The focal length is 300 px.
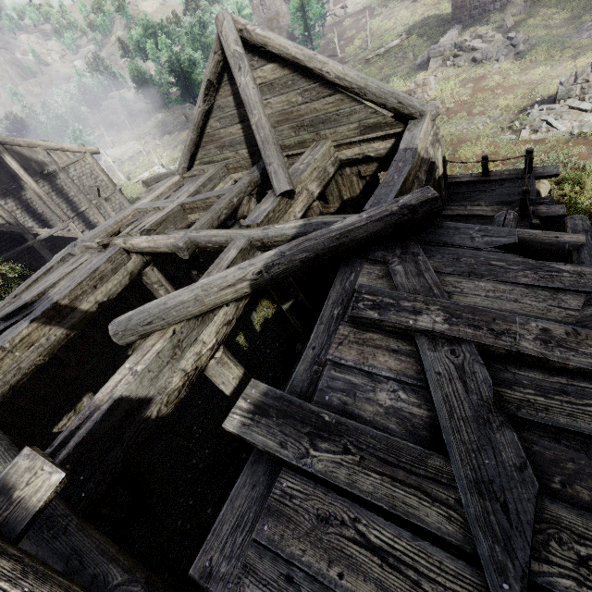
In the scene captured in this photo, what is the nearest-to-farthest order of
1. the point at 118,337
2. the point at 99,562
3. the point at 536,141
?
the point at 99,562
the point at 118,337
the point at 536,141

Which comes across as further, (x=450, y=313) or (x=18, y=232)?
(x=18, y=232)

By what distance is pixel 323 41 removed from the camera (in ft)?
176

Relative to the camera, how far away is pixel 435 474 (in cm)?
208

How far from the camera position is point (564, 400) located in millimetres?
2293

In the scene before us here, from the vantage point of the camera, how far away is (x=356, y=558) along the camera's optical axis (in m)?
1.90

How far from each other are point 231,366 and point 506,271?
4168mm

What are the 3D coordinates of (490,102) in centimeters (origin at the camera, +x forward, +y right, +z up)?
(1667, 1097, 1091)

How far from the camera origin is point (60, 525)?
259 centimetres

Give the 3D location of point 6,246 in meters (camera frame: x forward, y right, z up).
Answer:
(18.83, -18.39, 3.15)

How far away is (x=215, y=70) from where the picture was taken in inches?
313

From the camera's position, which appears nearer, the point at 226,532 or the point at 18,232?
the point at 226,532

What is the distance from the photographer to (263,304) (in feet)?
41.0

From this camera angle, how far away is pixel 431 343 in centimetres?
277

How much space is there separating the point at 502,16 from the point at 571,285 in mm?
31872

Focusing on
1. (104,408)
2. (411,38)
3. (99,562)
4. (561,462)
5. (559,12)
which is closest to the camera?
(561,462)

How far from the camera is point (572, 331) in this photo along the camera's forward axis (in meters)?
2.62

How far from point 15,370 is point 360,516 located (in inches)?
277

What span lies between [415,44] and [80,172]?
111 ft

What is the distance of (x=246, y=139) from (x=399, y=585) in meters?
10.2

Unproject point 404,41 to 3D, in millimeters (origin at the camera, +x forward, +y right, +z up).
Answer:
(31875, 11704, 27442)

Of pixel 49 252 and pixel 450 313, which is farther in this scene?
pixel 49 252

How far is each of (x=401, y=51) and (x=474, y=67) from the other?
15.4 metres
